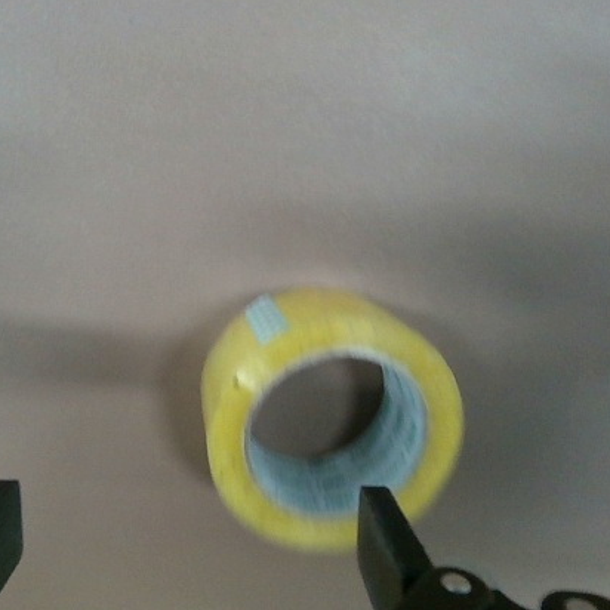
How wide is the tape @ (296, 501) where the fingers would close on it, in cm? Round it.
11 centimeters.

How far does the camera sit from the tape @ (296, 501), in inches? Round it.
10 inches.

